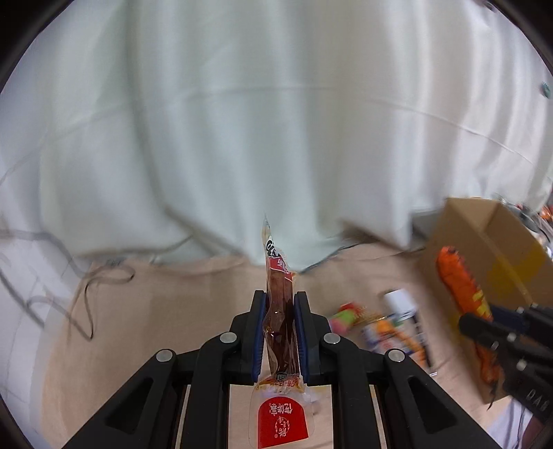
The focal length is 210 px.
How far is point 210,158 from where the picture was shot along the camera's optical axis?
0.24 meters

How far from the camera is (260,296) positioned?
117 millimetres

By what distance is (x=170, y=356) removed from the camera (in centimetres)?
6.6

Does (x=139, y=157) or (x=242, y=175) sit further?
(x=242, y=175)

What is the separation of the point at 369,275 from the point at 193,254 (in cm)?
29.3

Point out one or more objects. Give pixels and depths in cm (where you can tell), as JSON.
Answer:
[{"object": "orange wrapper", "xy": [463, 287]}, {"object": "box", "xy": [491, 249]}, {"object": "beige floor", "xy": [173, 311], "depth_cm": 27.4}, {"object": "red label", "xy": [282, 421]}, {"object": "white curtain", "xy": [277, 121], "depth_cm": 24.1}]

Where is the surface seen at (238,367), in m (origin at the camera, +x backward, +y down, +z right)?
(-0.069, 0.047, -0.016)

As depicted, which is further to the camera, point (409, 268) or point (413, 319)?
point (409, 268)

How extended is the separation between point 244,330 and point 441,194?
0.41 meters

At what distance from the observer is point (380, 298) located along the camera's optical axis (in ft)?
0.96

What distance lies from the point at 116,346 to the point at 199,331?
0.14 meters

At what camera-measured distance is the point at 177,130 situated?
0.640 feet

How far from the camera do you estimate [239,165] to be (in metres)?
0.27

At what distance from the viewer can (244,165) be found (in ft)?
0.88

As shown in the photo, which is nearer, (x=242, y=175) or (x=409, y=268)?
(x=242, y=175)

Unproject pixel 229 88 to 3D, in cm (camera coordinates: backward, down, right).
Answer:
(-19.4, -17.9, -6.0)

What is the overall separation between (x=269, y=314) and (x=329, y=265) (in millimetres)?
242

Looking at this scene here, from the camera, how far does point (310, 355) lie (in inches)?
2.94
